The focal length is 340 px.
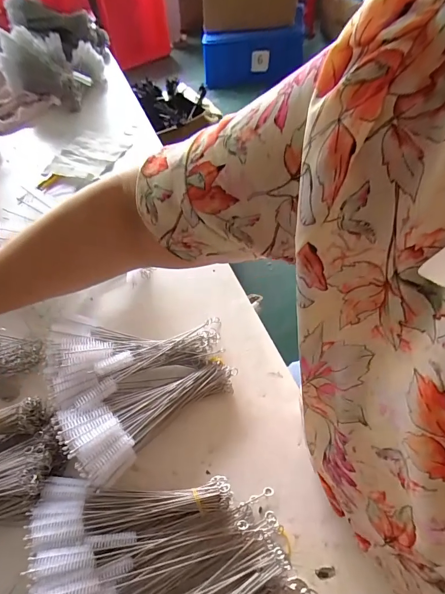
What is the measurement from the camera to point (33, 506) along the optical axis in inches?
11.56

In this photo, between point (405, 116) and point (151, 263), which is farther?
point (151, 263)

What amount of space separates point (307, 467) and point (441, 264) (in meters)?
0.274

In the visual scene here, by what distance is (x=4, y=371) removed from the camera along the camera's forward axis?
0.419m

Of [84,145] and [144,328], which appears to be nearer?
[144,328]

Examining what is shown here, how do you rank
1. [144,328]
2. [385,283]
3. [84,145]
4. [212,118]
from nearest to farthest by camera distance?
[385,283] < [144,328] < [84,145] < [212,118]

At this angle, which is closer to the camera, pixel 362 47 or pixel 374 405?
pixel 362 47

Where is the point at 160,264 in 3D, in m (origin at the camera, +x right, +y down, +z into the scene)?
(-0.062, -0.026, 0.332)

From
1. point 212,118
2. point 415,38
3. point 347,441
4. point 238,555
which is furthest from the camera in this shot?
point 212,118

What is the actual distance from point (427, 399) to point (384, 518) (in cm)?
10.1

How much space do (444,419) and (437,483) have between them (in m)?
0.038

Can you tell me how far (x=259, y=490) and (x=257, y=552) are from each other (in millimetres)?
60

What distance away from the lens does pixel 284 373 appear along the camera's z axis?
1.423ft

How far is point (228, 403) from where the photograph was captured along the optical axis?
16.16 inches

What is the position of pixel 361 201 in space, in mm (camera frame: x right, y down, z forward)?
(71, -46, 204)

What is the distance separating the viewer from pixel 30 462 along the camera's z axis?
1.042ft

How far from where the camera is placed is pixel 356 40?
0.182 metres

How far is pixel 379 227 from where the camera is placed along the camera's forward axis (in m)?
0.205

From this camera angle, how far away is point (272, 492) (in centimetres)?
34.2

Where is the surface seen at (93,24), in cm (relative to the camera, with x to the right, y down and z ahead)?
(-37.4, -73.0, 107.0)

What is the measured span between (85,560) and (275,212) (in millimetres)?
336

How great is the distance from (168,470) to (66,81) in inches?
35.78

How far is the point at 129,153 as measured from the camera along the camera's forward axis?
2.597 ft
